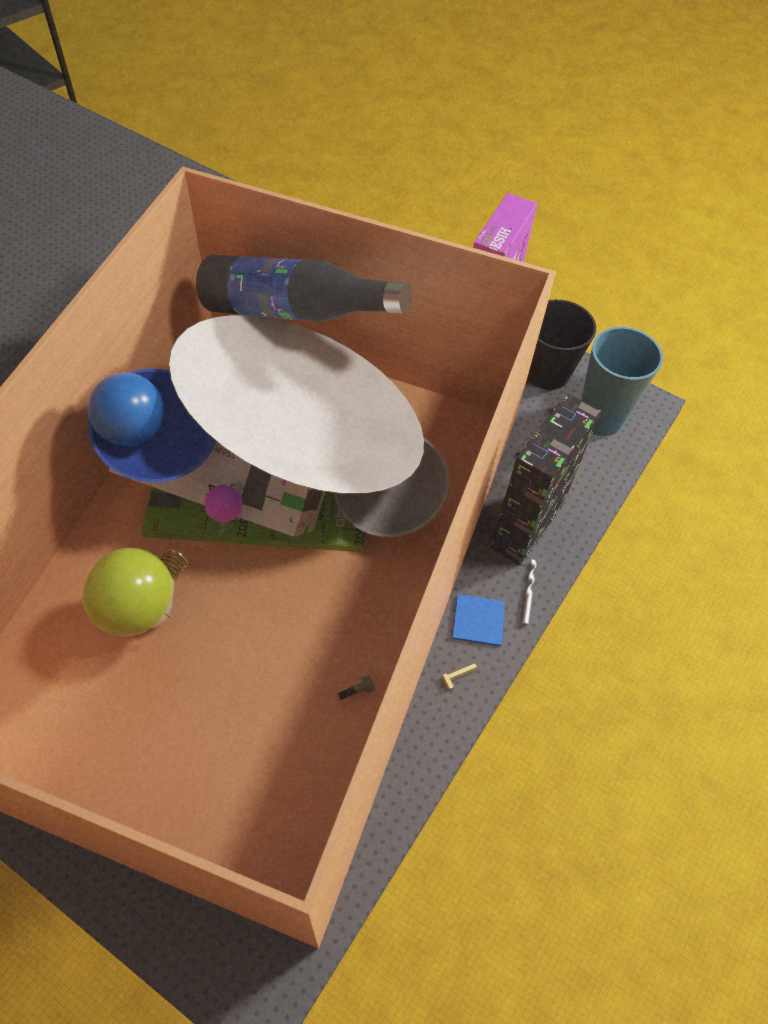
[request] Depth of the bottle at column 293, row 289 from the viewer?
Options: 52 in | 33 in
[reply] 33 in
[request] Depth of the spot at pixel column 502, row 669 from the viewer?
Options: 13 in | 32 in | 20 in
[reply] 32 in
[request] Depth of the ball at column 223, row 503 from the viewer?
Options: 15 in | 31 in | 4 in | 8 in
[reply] 31 in
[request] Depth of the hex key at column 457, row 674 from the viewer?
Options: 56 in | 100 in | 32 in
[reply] 32 in
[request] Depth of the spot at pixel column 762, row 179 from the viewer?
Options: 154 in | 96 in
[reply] 96 in
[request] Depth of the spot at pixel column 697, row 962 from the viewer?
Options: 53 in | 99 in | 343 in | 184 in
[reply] 53 in
